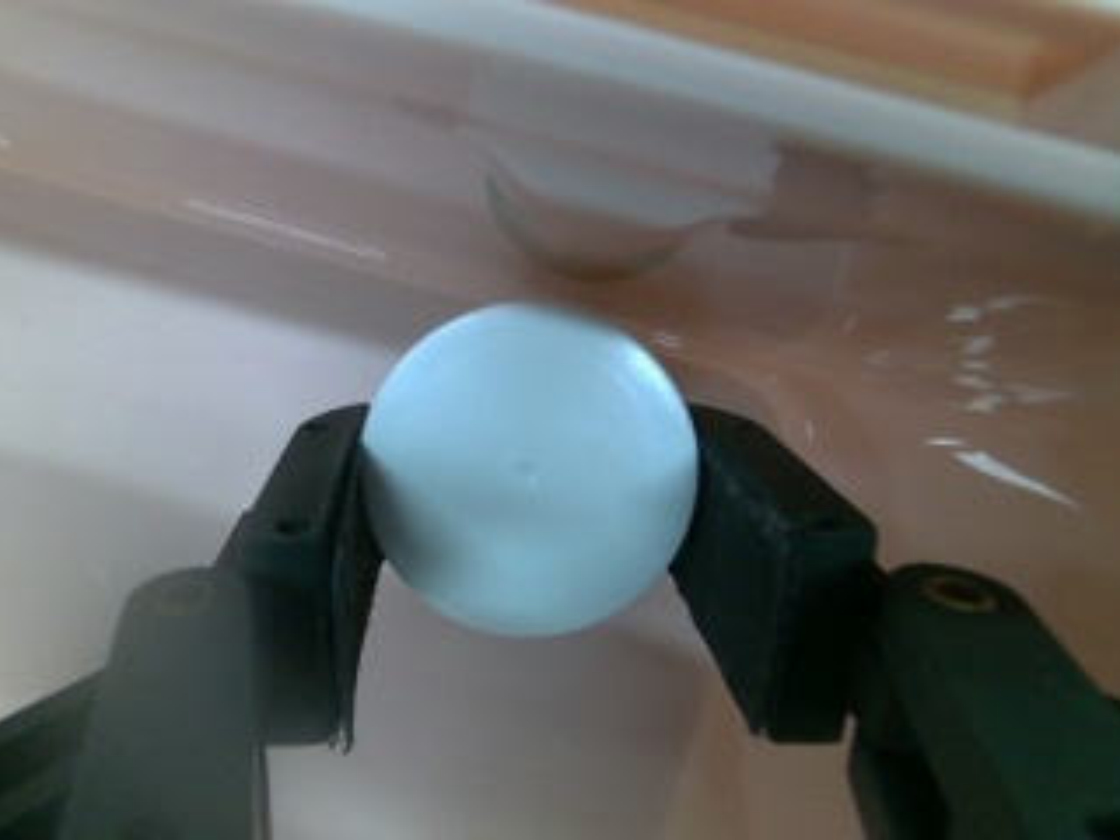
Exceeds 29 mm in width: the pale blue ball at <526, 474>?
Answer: yes
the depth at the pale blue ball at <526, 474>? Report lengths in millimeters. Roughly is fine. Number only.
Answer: 89
